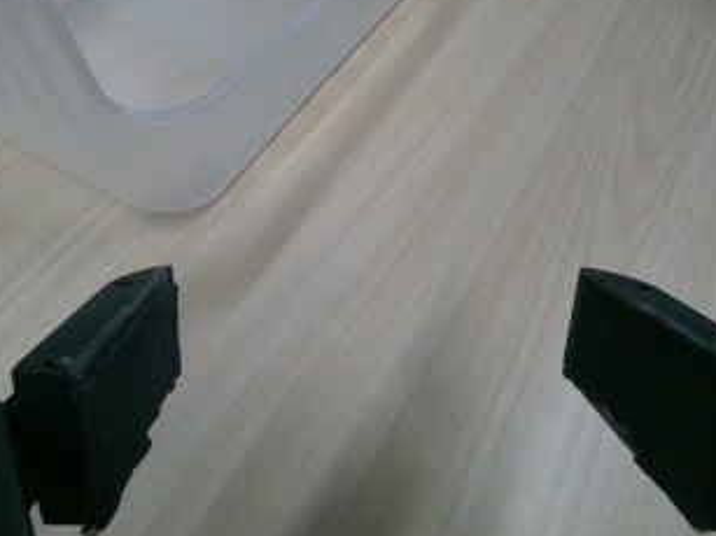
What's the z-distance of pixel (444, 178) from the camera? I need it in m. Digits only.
0.192
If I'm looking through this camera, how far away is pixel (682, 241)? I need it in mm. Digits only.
190
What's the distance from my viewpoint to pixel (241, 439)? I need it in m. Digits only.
0.133
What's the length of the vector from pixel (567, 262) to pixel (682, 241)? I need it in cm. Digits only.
4.8
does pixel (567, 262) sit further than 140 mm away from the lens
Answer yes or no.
yes
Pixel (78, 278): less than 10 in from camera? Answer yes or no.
yes
